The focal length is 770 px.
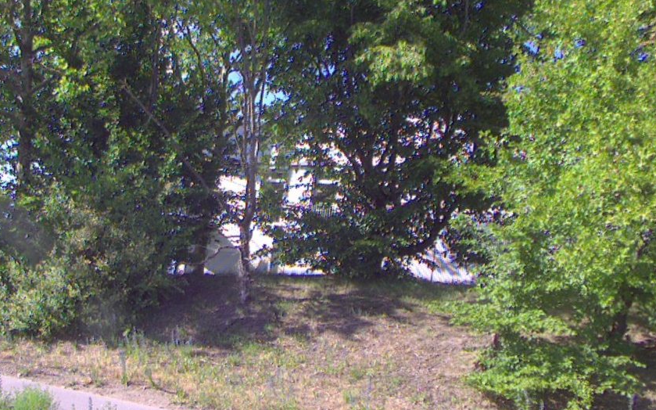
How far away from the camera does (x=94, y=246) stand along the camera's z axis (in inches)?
535

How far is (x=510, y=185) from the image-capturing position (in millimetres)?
12382

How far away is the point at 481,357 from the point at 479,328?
15.7 inches

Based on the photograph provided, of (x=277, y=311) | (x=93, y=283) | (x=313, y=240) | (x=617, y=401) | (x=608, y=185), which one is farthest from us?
(x=313, y=240)

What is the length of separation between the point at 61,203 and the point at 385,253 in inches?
246

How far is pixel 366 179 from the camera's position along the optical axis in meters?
17.4

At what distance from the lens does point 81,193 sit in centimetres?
1439

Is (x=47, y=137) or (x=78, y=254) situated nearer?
(x=78, y=254)

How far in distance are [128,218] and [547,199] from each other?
26.4ft

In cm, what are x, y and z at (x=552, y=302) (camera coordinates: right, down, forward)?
(307, 134, 1141)

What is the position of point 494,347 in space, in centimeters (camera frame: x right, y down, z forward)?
(229, 192, 1120)

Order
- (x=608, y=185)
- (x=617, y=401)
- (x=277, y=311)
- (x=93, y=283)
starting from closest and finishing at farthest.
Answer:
(x=608, y=185) → (x=617, y=401) → (x=93, y=283) → (x=277, y=311)

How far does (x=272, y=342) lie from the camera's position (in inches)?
505

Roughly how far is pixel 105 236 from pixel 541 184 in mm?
7530

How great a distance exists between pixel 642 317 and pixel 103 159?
10801 mm

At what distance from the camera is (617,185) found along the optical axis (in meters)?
10.1

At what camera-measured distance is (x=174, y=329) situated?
1335 cm

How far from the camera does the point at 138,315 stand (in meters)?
13.8

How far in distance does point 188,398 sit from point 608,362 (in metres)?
5.38

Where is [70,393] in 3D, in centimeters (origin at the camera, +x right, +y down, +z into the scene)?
(-365, 255, 1038)

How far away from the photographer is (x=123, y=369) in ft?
37.7

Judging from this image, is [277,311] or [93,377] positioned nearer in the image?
[93,377]

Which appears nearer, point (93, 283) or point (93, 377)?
point (93, 377)
